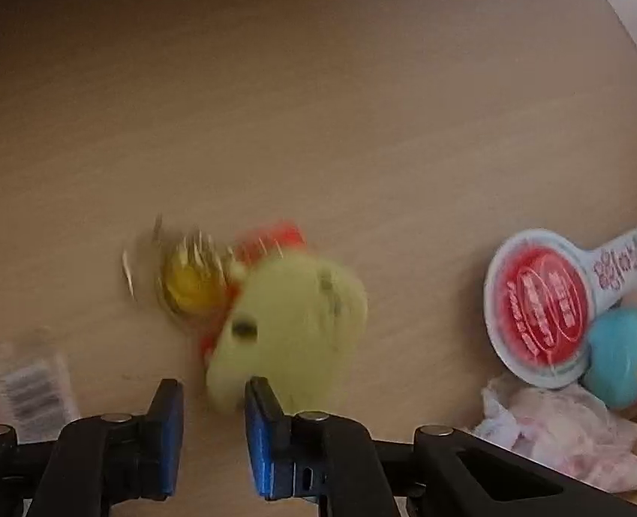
Q: distance between the red round tag at (545, 317) and pixel (28, 260)? In millimeters, please. Roughly is fine. Answer: 204 millimeters
i need the depth for pixel (28, 260)
In millimeters, please. Roughly is fine. Answer: 192 millimeters
Give me the direct distance from the crumpled wrapper at (557, 434) to pixel (301, 108). In millimeters, please. Roughly is fine. Answer: 167 millimeters
Please tell me the depth of the crumpled wrapper at (557, 434) as seen from the camera. In millimeters, please. Roughly is fine. Answer: 216 millimeters
Find the distance between the drawer floor at (211, 122) and the camera. In millimeters, please. Roughly is fine. Answer: 218 millimeters
Estimate the camera's range to pixel (199, 140). In millimeters, please. Roughly is fine. Answer: 215 millimeters
